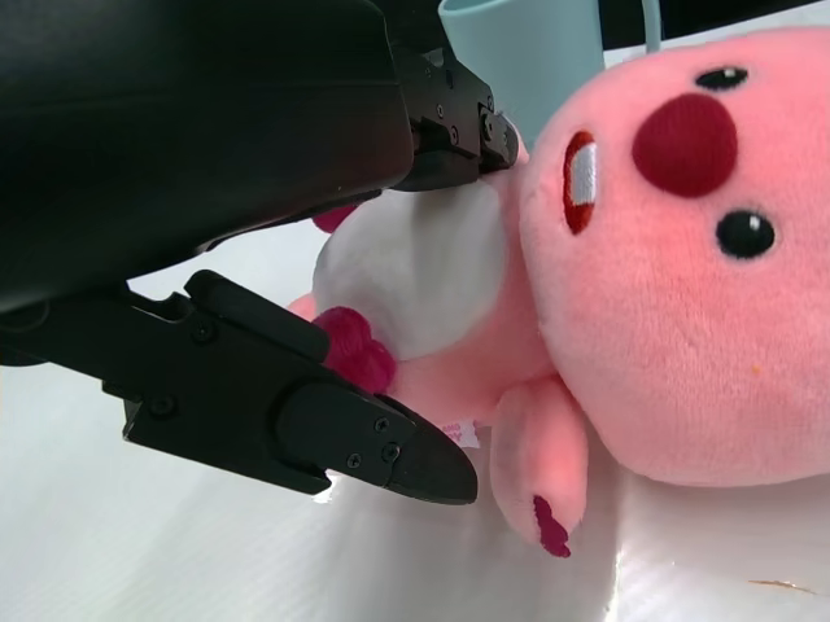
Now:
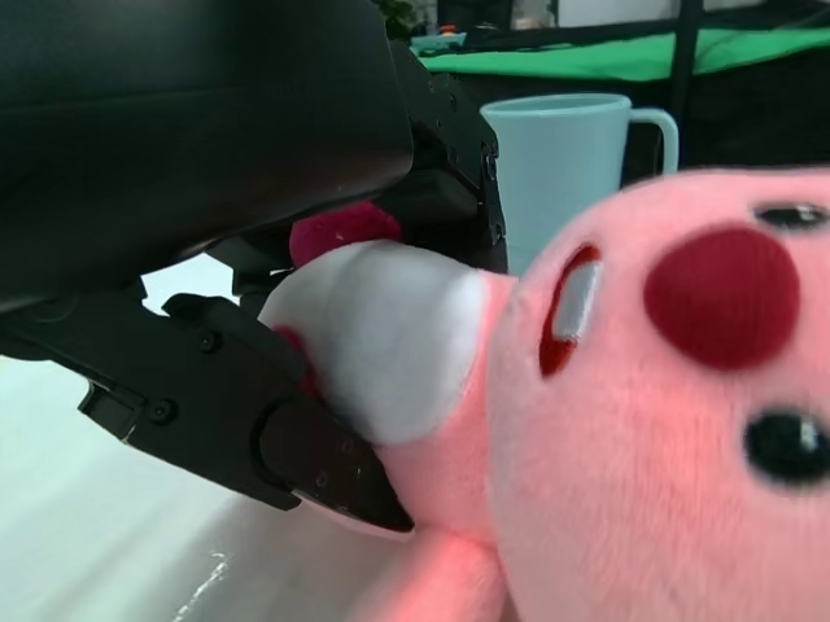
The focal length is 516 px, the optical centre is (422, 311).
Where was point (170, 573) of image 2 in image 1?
[298, 525]
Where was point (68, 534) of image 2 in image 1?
[216, 512]
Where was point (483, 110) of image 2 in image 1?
[440, 11]
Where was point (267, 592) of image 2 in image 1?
[373, 524]
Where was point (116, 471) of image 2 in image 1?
hidden
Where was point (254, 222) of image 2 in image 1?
on the gripper
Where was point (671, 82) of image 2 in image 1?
out of view
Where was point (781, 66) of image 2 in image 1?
out of view
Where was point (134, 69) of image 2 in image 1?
on the gripper
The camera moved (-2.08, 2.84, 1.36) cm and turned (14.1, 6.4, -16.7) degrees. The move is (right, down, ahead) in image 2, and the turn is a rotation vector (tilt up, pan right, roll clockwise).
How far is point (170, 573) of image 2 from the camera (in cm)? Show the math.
In image 1: (298, 525)
Lens distortion: small
Corrected for the turn = (298, 525) rotated by (-14.1, -6.4, 16.7) degrees = (124, 641)
Shift in y = 641 - 573 = 68 px
Pixels from centre = 641 - 311 = 330 px
Depth = (focal length * move down - pixels from centre * move ahead) / shift = (516 * 2.84 - 330 * 1.36) / 68 = (1465.44 - 448.8) / 68 = 1016.64 / 68 = 15.0 cm
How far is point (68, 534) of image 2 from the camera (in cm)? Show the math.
In image 1: (216, 512)
Lens distortion: small
Corrected for the turn = (216, 512) rotated by (-14.1, -6.4, 16.7) degrees = (33, 599)
Shift in y = 599 - 534 = 65 px
Pixels from centre = 599 - 311 = 288 px
Depth = (focal length * move down - pixels from centre * move ahead) / shift = (516 * 2.84 - 288 * 1.36) / 65 = (1465.44 - 391.68) / 65 = 1073.76 / 65 = 16.5 cm
